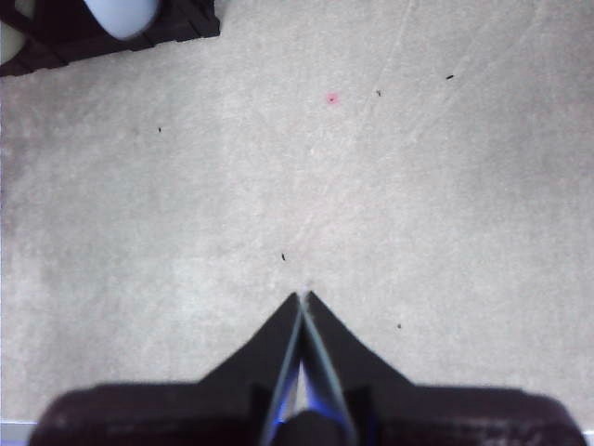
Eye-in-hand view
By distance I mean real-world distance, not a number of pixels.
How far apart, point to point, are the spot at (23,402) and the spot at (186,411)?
About 44.1 centimetres, straight-line.

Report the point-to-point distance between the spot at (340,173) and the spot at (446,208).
Close to 8.4 centimetres.

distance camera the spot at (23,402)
Approximately 38.9 centimetres.

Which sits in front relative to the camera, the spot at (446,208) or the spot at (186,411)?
The spot at (186,411) is nearer the lens.

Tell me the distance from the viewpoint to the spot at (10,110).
About 42.9 centimetres from the camera.

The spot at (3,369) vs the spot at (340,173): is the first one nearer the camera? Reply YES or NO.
NO

